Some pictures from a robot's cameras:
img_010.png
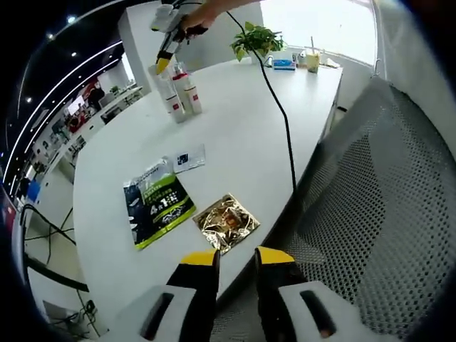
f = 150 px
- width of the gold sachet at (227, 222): 6.0 cm.
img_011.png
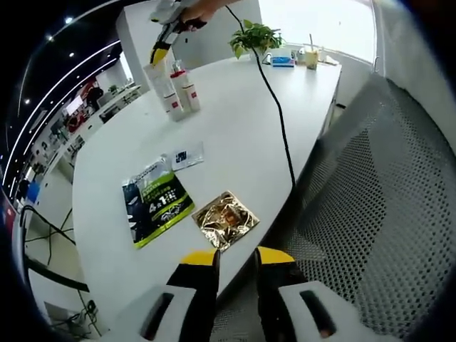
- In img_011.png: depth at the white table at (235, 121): 31.7 cm.
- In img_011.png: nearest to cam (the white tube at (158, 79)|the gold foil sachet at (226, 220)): The gold foil sachet.
